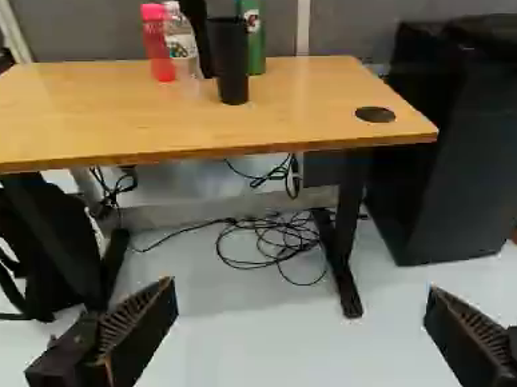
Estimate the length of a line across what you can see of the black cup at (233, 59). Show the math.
Real size ~ 7.4 cm
Edge pixels: (213, 61), (248, 59)
Size in the image = sqrt((248 - 213)**2 + (61 - 59)**2) = 35 px
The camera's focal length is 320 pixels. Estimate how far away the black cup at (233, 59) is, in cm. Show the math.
Distance = focal length * real size / size in the image = 320 * 7.4 / 35 = 67.7 cm
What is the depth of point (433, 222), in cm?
115.4
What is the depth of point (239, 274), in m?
1.21
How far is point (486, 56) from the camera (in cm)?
78.5
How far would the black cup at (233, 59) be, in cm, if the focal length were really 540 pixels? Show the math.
Distance = focal length * real size / size in the image = 540 * 7.4 / 35 = 114.2 cm
